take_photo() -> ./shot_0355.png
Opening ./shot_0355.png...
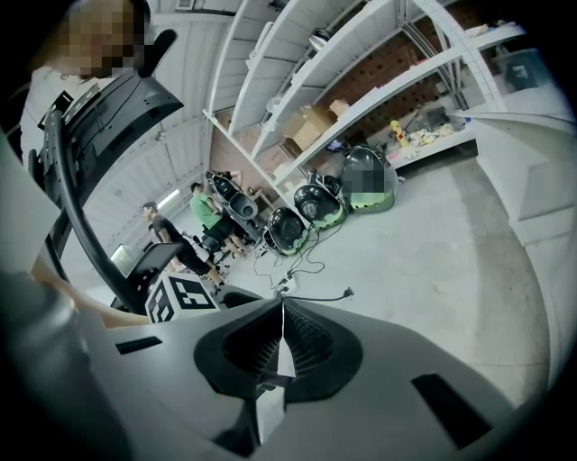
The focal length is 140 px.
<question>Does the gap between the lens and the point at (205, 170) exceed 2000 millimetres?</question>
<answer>Yes</answer>
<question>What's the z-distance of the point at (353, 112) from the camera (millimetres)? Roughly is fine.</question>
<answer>About 642 millimetres</answer>
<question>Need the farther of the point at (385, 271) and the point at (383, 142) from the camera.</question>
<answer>The point at (383, 142)</answer>
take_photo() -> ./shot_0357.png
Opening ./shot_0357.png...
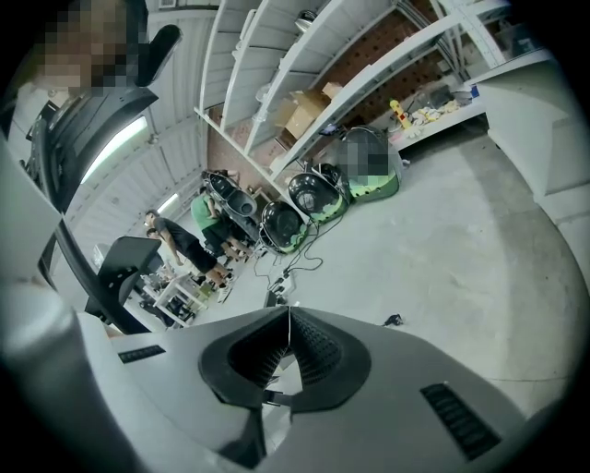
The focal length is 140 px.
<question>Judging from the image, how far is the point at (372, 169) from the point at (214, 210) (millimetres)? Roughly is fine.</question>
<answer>About 2199 millimetres</answer>
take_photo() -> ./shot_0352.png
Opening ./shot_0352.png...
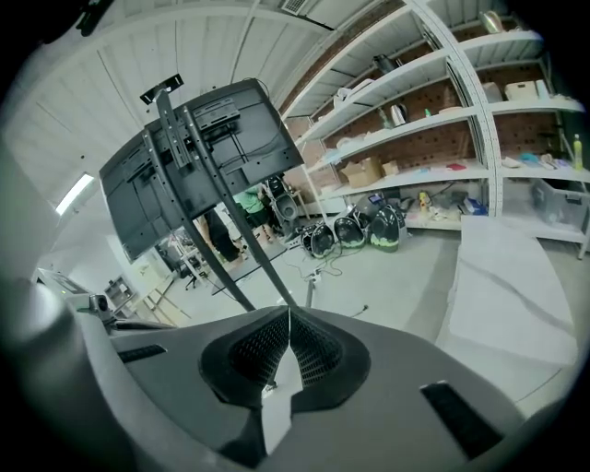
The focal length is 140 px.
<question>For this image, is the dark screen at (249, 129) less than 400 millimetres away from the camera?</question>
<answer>No</answer>
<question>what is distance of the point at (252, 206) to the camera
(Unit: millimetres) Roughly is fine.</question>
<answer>About 2491 millimetres</answer>
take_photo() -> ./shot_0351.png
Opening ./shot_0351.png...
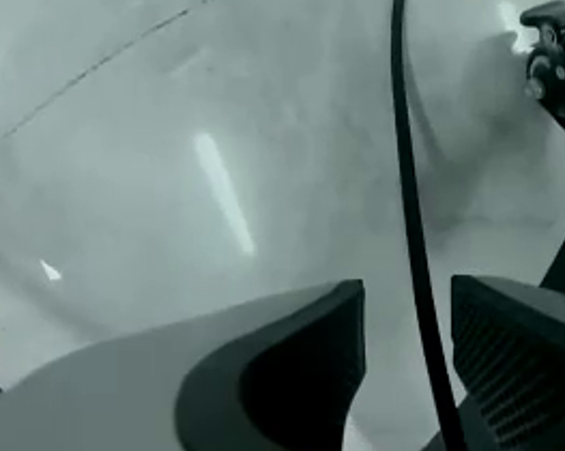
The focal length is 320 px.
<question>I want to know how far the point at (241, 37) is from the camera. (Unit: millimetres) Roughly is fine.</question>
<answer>About 145 millimetres</answer>
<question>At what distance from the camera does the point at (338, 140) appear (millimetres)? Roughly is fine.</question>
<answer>About 149 millimetres</answer>
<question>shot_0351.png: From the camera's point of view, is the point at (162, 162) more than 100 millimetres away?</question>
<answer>Yes</answer>
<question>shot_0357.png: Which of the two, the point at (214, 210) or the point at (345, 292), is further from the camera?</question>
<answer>The point at (214, 210)</answer>
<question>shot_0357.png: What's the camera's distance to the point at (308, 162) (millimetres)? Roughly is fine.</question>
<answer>About 1005 millimetres</answer>
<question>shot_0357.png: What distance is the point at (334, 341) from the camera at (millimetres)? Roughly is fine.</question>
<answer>About 58 millimetres</answer>
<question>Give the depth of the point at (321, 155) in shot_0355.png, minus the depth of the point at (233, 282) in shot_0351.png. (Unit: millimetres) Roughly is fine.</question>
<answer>1446 millimetres</answer>
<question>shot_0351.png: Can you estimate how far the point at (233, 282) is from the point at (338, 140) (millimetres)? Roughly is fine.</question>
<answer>About 92 millimetres</answer>
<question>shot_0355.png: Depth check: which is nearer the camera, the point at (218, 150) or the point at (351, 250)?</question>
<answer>The point at (351, 250)</answer>
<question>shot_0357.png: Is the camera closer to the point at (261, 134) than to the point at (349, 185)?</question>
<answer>No</answer>
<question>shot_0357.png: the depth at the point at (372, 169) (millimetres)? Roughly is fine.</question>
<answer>About 599 millimetres</answer>
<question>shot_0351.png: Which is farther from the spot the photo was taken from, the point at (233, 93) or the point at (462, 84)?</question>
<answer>The point at (233, 93)</answer>
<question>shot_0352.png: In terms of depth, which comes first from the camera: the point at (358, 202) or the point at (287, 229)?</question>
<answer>The point at (358, 202)</answer>
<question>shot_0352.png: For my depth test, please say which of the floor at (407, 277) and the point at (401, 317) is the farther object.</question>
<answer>The floor at (407, 277)</answer>
